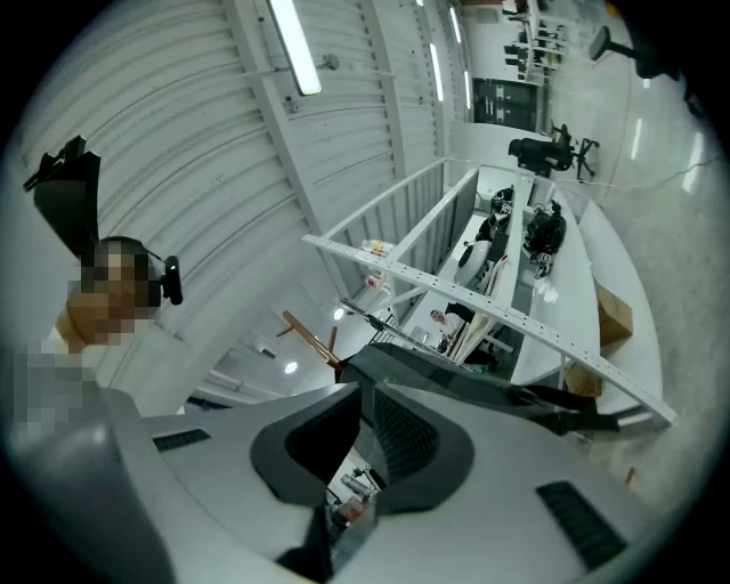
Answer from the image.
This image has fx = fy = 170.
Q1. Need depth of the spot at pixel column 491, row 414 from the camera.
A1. Roughly 5.4 centimetres.

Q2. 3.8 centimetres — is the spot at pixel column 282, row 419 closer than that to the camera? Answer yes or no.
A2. No.

